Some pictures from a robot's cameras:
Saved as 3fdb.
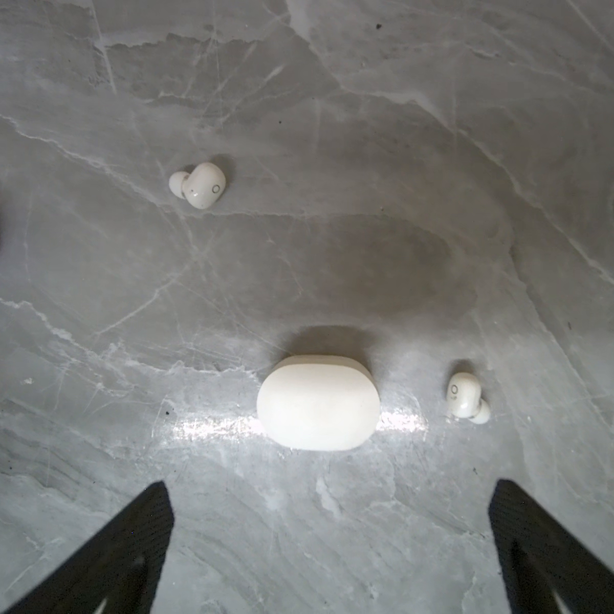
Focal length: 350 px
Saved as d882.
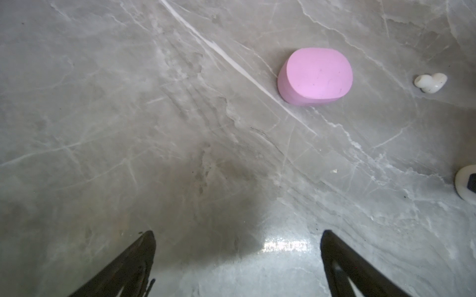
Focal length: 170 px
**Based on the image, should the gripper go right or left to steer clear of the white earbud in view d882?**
Left

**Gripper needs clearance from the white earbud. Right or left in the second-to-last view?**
Right

